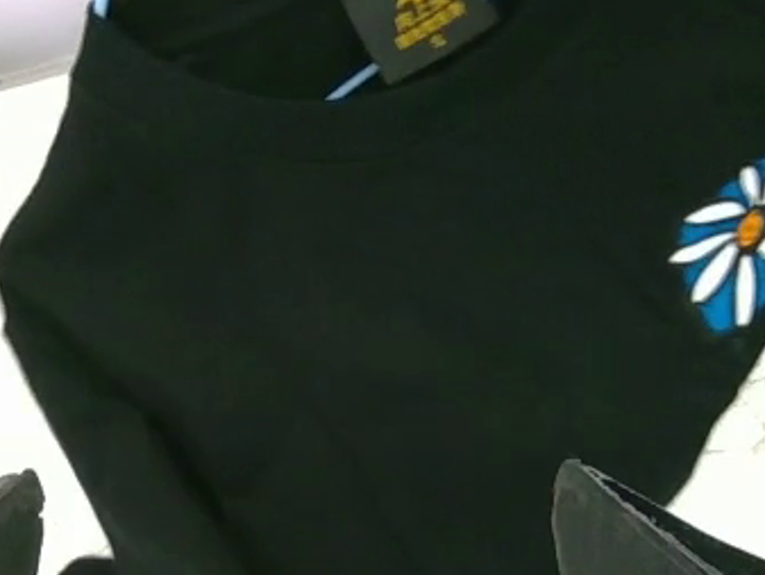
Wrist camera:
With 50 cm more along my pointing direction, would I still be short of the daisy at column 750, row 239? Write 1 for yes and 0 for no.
0
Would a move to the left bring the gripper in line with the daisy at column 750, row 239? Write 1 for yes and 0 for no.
0
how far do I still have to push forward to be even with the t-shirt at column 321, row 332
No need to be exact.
7 in more.
